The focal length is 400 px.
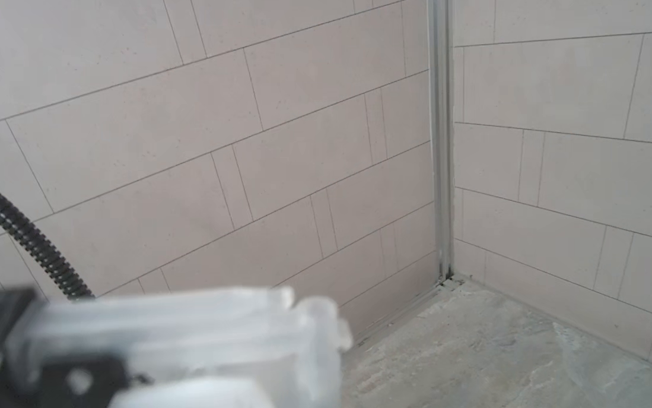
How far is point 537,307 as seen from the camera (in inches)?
32.57

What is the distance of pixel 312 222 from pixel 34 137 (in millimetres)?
449

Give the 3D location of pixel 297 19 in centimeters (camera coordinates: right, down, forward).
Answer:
(-4.9, -26.1, 65.2)

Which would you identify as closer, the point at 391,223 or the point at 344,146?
the point at 344,146

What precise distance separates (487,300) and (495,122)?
1.102ft

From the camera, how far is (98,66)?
0.51 metres

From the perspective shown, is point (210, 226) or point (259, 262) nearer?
point (210, 226)

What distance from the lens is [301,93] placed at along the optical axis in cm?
68.3

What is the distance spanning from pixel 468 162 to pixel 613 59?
28.6 centimetres

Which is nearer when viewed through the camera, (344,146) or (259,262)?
(259,262)

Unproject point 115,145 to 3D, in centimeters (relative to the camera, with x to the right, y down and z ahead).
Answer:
(-29.2, -7.3, 53.8)

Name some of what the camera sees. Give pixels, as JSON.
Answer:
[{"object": "nozzle", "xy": [233, 388]}]

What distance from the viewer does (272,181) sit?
0.69 m

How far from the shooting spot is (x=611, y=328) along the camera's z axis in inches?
28.50

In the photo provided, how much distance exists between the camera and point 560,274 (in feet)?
2.52

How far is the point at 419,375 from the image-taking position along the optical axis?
711mm

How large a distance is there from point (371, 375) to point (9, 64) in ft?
2.29

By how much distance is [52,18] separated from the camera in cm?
47.5
